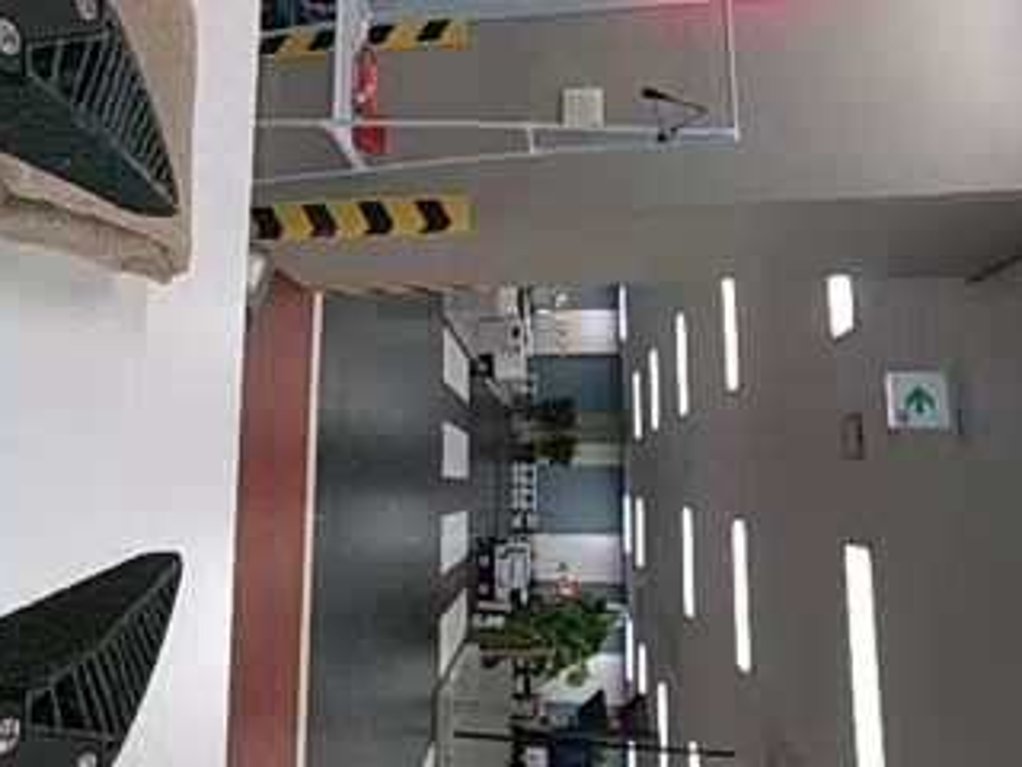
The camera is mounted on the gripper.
**Question:** From this vantage point, how far off is the sign at (918,391), in centimetres? No need to be exact. Tell me briefly.
**Answer:** Estimated at 275 cm.

**Question:** Does the width of the sign at (918,391) exceed 50 cm?
**Answer:** No.

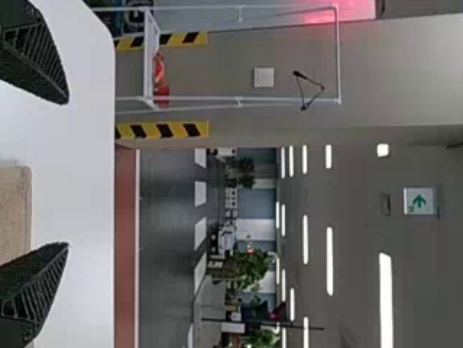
**Question:** From this vantage point, how far off is the sign at (418,196), in centimetres? No need to be exact. Tell me briefly.
**Answer:** Estimated at 265 cm.

